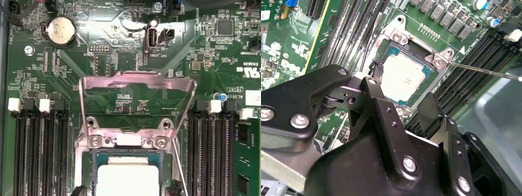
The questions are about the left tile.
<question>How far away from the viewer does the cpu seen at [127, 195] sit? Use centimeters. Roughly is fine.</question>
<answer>17</answer>
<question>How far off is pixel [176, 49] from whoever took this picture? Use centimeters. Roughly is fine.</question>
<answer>19</answer>
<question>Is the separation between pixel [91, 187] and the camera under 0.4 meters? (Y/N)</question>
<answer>Y</answer>
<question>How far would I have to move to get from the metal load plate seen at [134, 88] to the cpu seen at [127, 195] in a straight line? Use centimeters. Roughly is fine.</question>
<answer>8</answer>
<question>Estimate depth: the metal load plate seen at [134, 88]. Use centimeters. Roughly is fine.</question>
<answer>18</answer>
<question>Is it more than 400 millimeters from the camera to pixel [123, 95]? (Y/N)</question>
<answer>N</answer>
